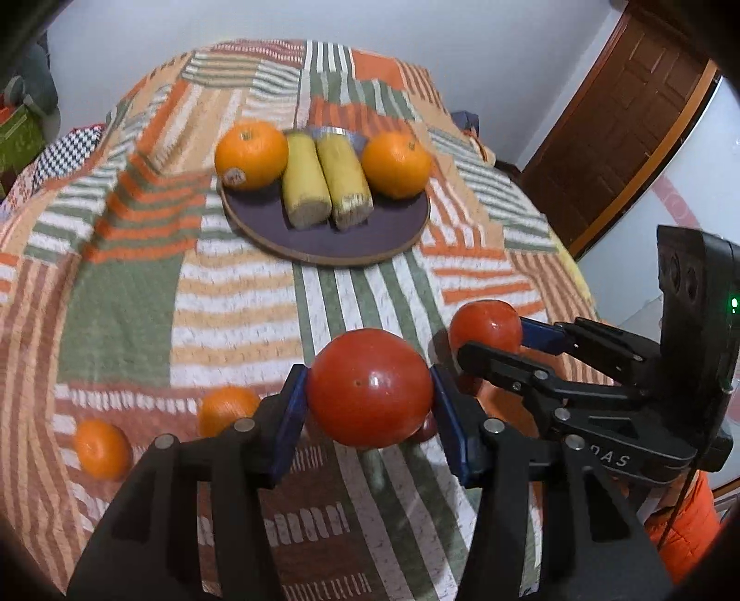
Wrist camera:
The surface at (565, 119) to the dark plate located at (324, 241), how far? Tell me briefly.
Approximately 88.3 inches.
Depth of the surface at (456, 111) from the viewer? Tell me briefly.
Depth: 54.1 inches.
Which is closest to the camera between the dark plate located at (324, 241) and the surface at (534, 399)? Tell me briefly.
The surface at (534, 399), by the look of it.
how far the surface at (456, 111) from the surface at (534, 399)
Tell me briefly.
Close to 70.0 inches.
What's the depth of the surface at (454, 490) in this frame? Tell me briefly.
Looks like 5.0 inches.
depth of the surface at (408, 499)
Tell me briefly.
4.8 inches.
Out of the surface at (353, 126) and the surface at (416, 395), which is closer in? Answer in a sentence.
The surface at (416, 395) is closer to the camera.
In this picture, how far from the camera is the surface at (565, 119)? Answer in a sentence.
Its depth is about 54.6 inches.
